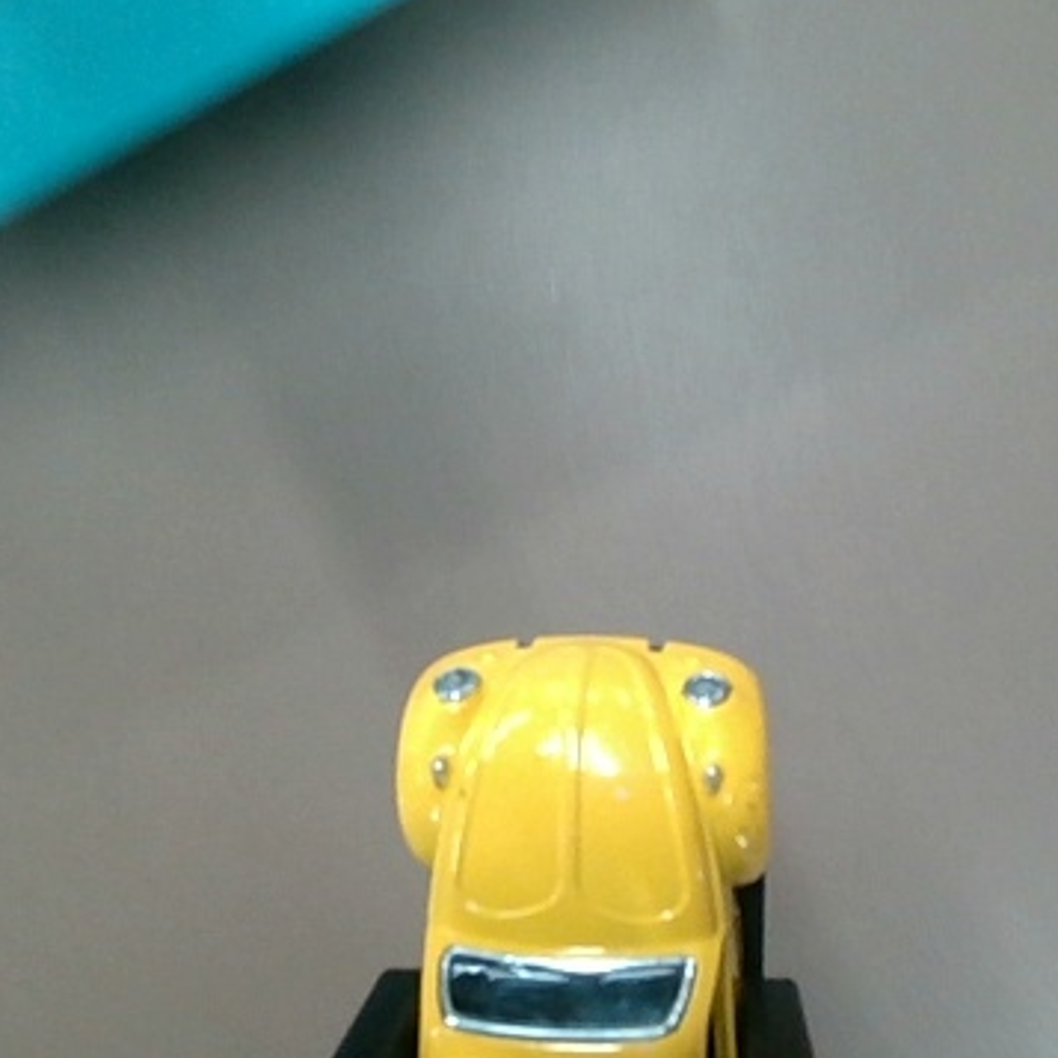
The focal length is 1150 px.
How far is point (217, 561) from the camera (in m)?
0.351
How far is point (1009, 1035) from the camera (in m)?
0.342
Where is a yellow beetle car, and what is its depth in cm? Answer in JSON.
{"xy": [579, 774], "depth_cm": 13.6}
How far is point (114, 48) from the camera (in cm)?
29.0
